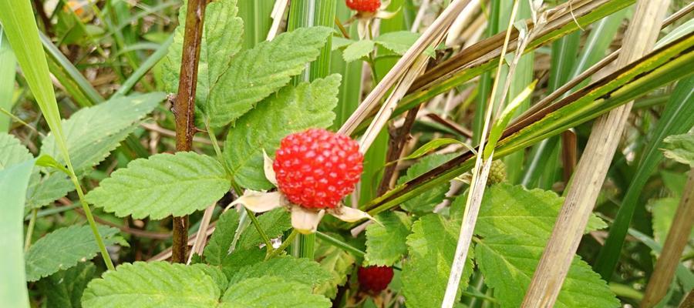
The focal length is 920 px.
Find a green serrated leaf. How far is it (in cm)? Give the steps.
Position in the image: (162, 185)
Opposite edges: (86, 198), (225, 176)
Apparent span = √((225 - 86)² + (198 - 176)²) = 141 px
True span ≈ 3.2 cm
Distance = focal length · true span / apparent span = 920 · 3.2 / 141 = 20.9 cm
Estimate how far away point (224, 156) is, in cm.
22.2
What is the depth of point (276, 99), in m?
0.23
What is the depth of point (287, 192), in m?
0.21
